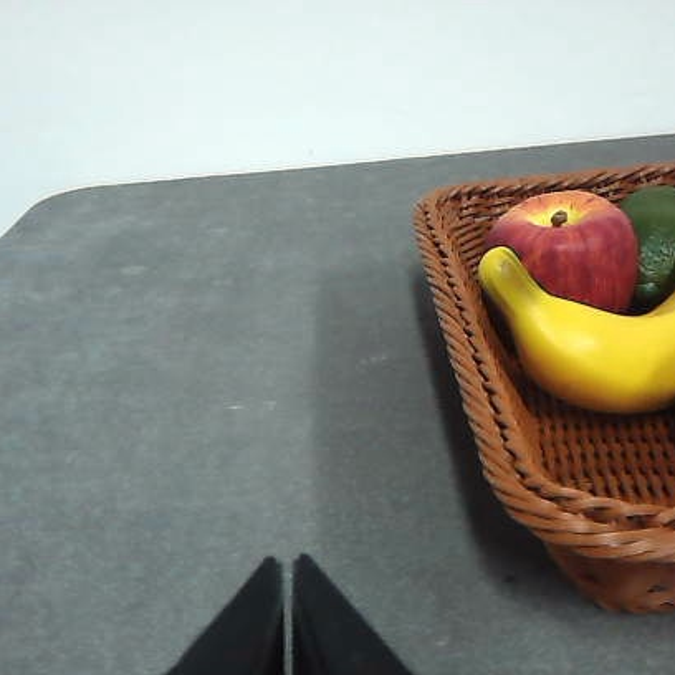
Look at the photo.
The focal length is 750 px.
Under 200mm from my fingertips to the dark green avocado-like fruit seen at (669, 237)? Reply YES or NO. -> NO
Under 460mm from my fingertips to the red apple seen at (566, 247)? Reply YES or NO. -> YES
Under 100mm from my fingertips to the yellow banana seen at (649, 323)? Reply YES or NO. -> NO
